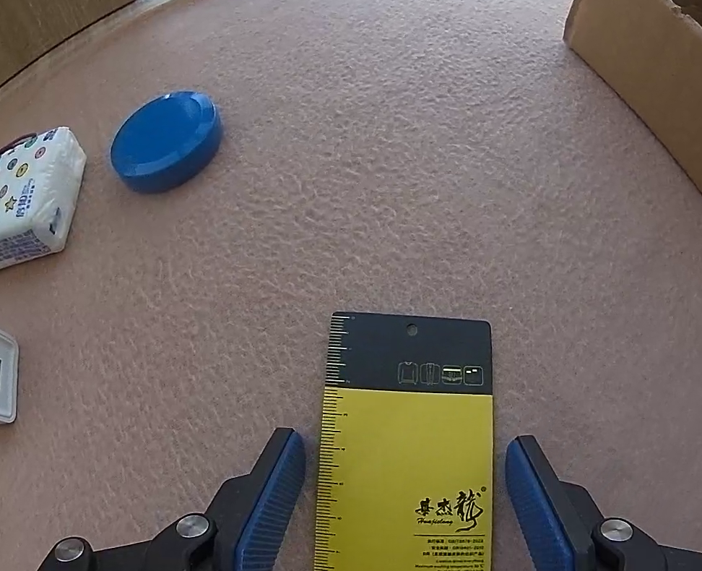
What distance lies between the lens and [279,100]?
185 mm

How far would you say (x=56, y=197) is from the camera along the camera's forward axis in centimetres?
15.4

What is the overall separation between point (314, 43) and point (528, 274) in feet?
0.52

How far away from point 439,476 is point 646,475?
0.07 m

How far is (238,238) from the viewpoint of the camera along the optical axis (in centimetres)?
15.5

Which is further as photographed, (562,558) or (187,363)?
(187,363)

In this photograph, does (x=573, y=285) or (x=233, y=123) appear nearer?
(x=573, y=285)

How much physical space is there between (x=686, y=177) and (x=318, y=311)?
6.78 inches

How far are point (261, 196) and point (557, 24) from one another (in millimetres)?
200

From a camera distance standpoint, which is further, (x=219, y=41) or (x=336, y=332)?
(x=219, y=41)

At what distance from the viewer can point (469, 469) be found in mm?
114

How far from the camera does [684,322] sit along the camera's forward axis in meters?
0.13

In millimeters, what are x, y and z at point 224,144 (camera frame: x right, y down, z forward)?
(-54, -60, 176)

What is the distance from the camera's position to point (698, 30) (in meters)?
0.11

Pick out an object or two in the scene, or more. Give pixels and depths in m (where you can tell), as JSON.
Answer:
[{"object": "blue lid", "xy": [167, 142], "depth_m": 0.164}, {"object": "pink mat", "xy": [403, 157], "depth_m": 0.165}, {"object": "tissue pack", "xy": [14, 202]}]

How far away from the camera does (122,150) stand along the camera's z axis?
0.17 meters

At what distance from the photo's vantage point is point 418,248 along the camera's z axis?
0.483 feet

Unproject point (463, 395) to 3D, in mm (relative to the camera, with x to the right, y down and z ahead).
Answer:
(32, 32, 123)
